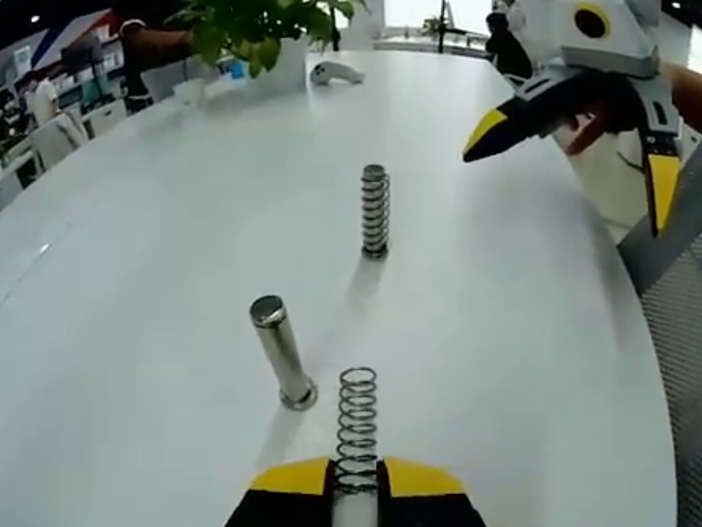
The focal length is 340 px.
From the viewpoint of this photo, the bare upright metal pin at (x=279, y=356) is 11.0 centimetres away.
The estimated depth of the small coiled steel spring at (x=358, y=424) from the camera is 12.7 centimetres.
From where the picture was taken, the point at (x=255, y=314) is about 10.1 centimetres away.
